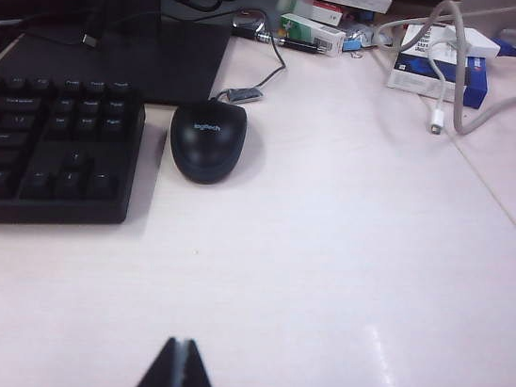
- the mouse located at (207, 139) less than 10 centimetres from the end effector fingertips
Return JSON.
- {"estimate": false}
